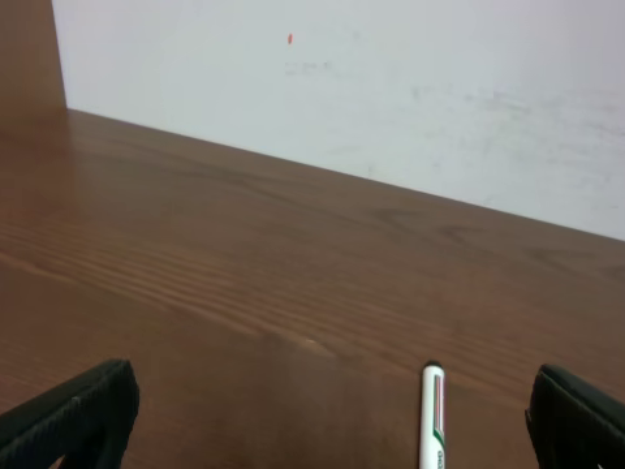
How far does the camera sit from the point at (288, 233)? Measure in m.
0.462 meters.
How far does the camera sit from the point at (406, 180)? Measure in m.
0.607 meters.
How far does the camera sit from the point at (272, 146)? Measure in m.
0.635 meters.
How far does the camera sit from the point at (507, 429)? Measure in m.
0.289 meters.
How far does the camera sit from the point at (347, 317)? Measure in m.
0.363 meters.
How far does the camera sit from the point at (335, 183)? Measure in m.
0.591 meters.
